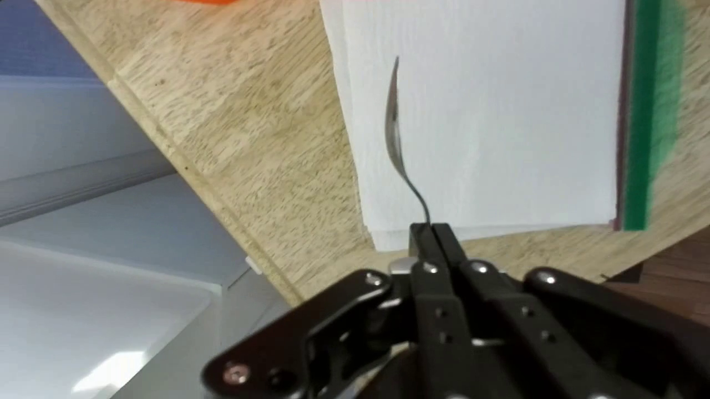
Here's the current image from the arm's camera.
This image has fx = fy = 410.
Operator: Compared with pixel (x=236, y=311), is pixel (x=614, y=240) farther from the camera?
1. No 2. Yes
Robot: 1.
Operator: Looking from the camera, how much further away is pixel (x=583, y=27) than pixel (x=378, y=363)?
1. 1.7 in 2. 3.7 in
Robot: 2.
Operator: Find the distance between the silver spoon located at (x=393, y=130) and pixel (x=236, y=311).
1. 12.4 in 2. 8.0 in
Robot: 1.
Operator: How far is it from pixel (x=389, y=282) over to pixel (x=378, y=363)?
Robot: 0.9 in.
